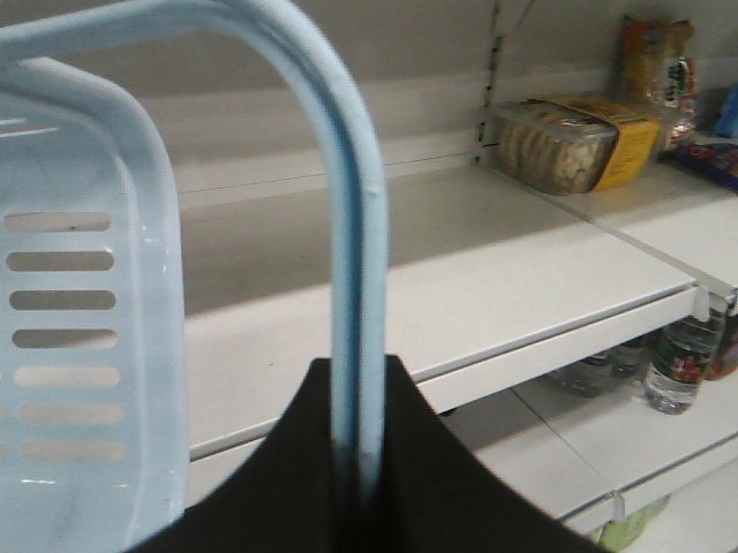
Looking through the camera, the point at (20, 149) is about 24 centimetres away.
The distance of the point at (20, 149) from the point at (550, 195) is about 63 centimetres.
The point at (550, 195) is farther from the camera than the point at (456, 343) by 27 centimetres.
The depth of the point at (480, 331) is 48 centimetres.
The z-distance from the camera to the point at (217, 400) is 40 centimetres.
Comparing the point at (153, 280) with the point at (588, 432), the object at greater depth is the point at (588, 432).
The distance of the point at (153, 280) from the point at (588, 432) is about 74 centimetres.
